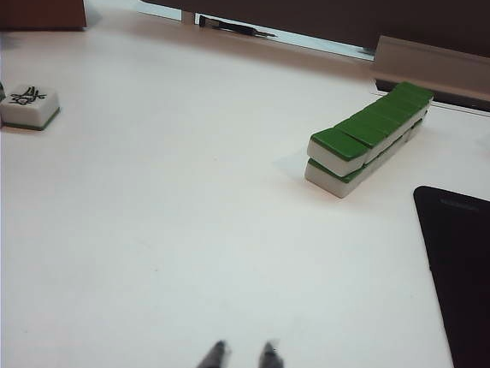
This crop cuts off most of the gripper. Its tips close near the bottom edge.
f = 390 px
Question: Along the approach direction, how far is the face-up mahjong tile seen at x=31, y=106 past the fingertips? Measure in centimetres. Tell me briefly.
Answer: 27 centimeters forward.

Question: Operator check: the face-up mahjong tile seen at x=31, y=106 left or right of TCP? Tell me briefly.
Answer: left

